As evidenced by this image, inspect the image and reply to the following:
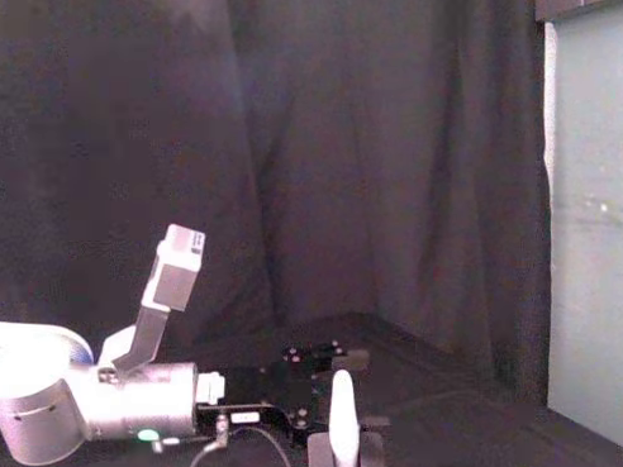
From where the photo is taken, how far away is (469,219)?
88.0 centimetres

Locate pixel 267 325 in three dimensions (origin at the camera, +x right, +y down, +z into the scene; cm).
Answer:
(-7.7, 16.5, 87.9)

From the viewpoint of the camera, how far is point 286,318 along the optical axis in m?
0.89

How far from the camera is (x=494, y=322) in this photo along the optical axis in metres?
0.91

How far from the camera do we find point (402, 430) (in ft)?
1.76

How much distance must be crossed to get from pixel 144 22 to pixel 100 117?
14.9 cm

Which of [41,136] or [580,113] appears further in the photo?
[580,113]

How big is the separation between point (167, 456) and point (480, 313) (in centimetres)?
61.7

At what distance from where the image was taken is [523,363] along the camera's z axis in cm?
88.8

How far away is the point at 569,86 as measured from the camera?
0.81 meters

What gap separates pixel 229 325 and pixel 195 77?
1.330ft

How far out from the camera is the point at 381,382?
0.65 meters

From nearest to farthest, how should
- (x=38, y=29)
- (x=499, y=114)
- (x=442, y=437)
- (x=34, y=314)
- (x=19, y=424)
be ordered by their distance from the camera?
(x=19, y=424)
(x=442, y=437)
(x=38, y=29)
(x=34, y=314)
(x=499, y=114)

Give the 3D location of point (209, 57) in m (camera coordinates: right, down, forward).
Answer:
(-0.151, -0.261, 0.754)

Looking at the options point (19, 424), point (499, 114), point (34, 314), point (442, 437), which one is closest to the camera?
point (19, 424)

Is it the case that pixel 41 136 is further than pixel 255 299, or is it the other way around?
pixel 255 299

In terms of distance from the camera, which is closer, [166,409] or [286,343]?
[166,409]

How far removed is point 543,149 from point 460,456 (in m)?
0.56

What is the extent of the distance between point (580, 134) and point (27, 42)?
0.83 meters

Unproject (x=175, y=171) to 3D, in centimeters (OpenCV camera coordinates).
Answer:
(-21.0, -9.5, 77.7)

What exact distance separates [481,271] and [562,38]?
40.1 centimetres

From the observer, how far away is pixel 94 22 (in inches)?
27.89

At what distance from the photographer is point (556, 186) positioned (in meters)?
0.85
